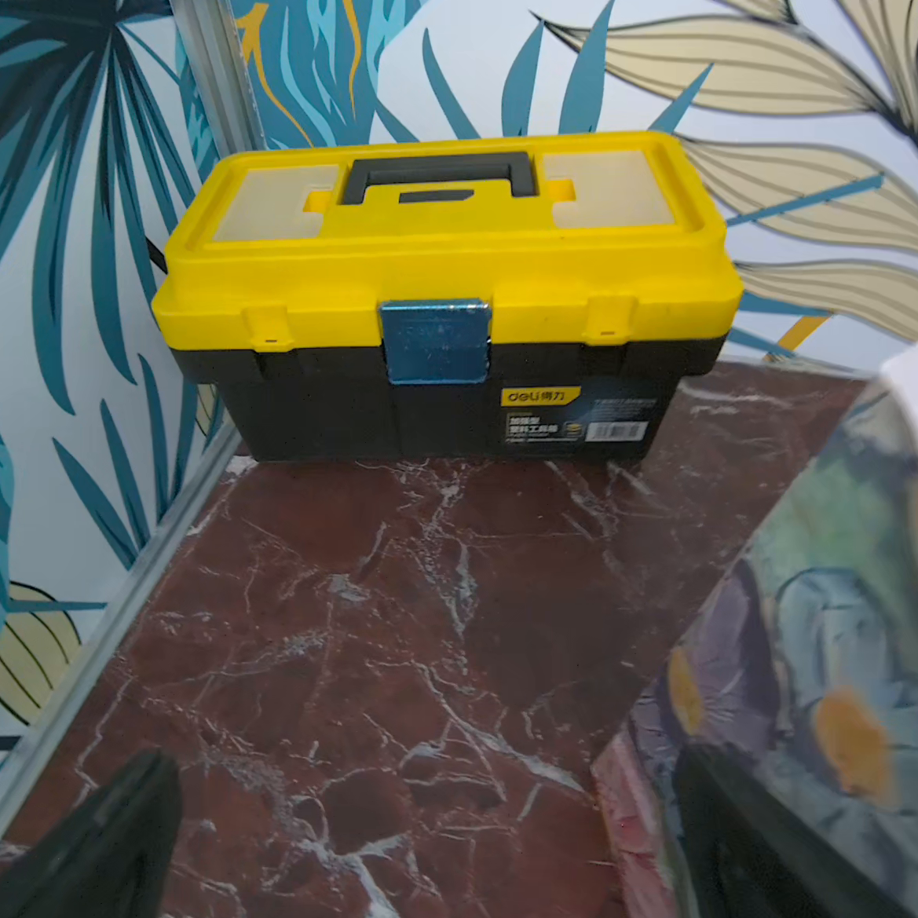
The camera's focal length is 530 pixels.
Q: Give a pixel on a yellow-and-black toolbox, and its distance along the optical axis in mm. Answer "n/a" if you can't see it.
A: [438, 277], 308 millimetres
